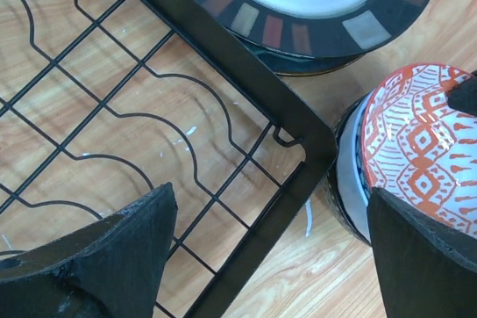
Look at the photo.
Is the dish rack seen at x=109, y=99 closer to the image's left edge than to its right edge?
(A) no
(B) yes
B
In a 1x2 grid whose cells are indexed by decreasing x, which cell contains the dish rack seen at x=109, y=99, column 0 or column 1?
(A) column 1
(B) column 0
A
